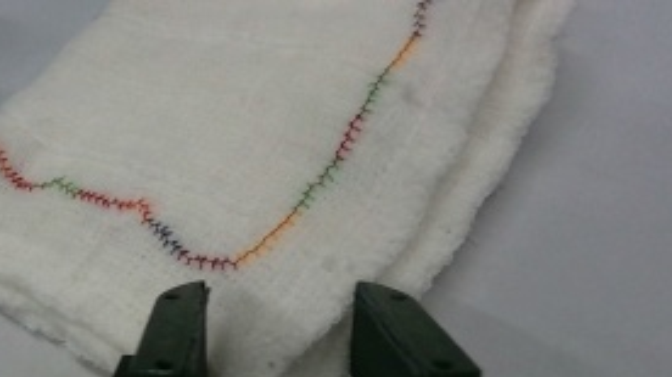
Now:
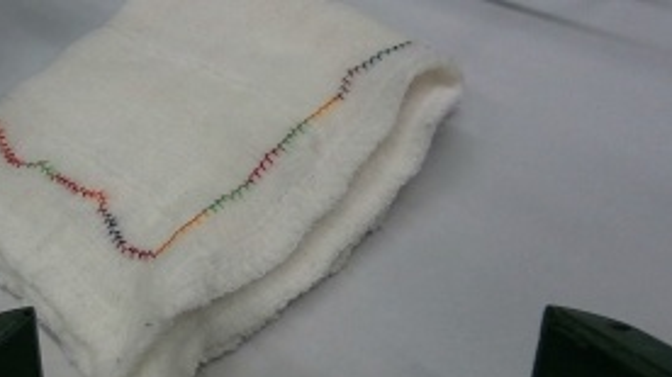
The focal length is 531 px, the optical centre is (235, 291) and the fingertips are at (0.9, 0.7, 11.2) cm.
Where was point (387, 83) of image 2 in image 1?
[481, 2]
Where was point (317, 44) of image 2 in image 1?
out of view
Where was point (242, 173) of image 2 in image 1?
[325, 151]
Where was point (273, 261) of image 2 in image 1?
[402, 239]
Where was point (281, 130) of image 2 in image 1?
[359, 88]
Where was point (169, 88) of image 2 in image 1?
[202, 67]
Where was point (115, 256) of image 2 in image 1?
[178, 270]
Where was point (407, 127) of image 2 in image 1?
[521, 48]
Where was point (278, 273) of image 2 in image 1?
[410, 251]
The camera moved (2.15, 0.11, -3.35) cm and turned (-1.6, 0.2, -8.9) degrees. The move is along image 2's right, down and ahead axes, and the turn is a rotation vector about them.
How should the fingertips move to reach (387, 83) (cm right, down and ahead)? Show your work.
Match in image 1: (481, 2)
Lens distortion: small
With the camera's turn undone = (481, 2) rotated by (1.6, -0.2, 8.9) degrees = (526, 25)
Disparity in x = 526 - 387 = 139 px
Pixels from centre = 526 - 235 = 291 px
Depth = (focal length * move right - pixels from centre * move ahead) / disparity = (531 * 2.15 - 291 * (-3.35)) / 139 = (1141.65 - (-974.85)) / 139 = 2116.5 / 139 = 15.2 cm
Right of the camera = (x - centre x) * depth / focal length = (387 - 235) * 15.2 / 531 = 4.4 cm
Down from the camera = (y - centre y) * depth / focal length = (83 - 291) * 15.2 / 531 = -6.0 cm
From the fingertips = (right, down, depth) - fingertips = (4.4, -6.0, 15.2) - (0.9, 0.7, 11.2) = (3.5, -6.7, 4.0) cm
Would the fingertips close on that exact spot? no
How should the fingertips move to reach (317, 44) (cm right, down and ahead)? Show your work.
Match in image 1: out of view, so can't triangulate
Estimated depth ≈ 17.1 cm
Right of the camera = (x - centre x) * depth / focal length = (317 - 235) * 17.1 / 531 = 2.6 cm
Down from the camera = (y - centre y) * depth / focal length = (44 - 291) * 17.1 / 531 = -8.0 cm
From the fingertips = (right, down, depth) - fingertips = (2.6, -8.0, 17.1) - (0.9, 0.7, 11.2) = (1.7, -8.7, 5.9) cm
Would the fingertips close on that exact spot? no
